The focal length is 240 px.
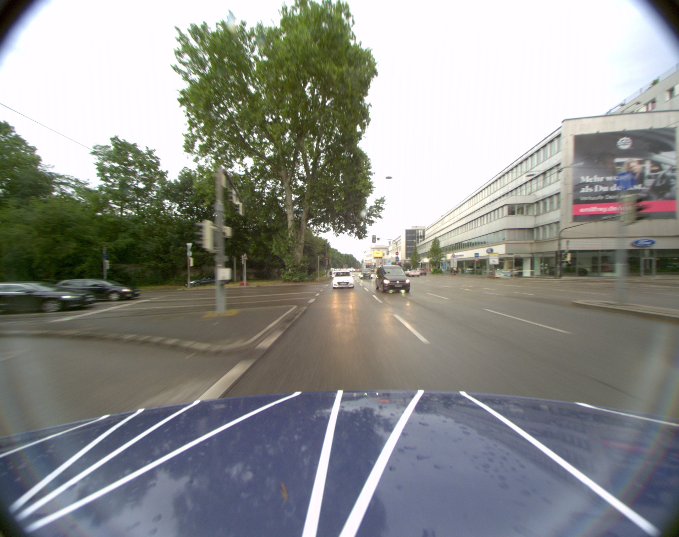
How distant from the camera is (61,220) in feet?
72.2

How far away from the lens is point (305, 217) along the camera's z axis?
1084 inches

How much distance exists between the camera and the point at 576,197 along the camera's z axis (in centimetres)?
2791

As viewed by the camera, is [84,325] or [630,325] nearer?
[630,325]

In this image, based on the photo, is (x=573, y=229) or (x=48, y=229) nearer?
(x=48, y=229)

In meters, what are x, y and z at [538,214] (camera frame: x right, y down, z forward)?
(27.69, -7.96, 33.42)

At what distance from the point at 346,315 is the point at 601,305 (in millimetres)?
8986

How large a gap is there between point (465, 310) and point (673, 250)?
37.4 meters

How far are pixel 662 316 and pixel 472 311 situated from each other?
4558mm

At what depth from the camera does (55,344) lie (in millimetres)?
6235

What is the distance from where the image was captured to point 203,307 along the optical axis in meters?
12.2

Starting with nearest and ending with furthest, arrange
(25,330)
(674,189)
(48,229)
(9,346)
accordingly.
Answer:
(9,346)
(25,330)
(48,229)
(674,189)

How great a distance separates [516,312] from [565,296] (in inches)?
251

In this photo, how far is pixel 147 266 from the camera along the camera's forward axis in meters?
27.7

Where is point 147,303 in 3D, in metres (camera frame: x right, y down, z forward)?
(-11.56, 1.92, 14.27)

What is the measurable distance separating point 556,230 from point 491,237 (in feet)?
31.3

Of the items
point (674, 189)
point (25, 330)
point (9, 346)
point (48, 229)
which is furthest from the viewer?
point (674, 189)

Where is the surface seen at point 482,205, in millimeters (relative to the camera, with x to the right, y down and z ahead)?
(30057, -14014, 50766)

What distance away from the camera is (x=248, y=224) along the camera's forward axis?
3312 cm

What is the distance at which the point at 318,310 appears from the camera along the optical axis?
988 cm

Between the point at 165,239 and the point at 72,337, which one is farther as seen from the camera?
the point at 165,239

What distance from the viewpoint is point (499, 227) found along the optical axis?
119ft

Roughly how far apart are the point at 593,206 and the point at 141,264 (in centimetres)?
5558
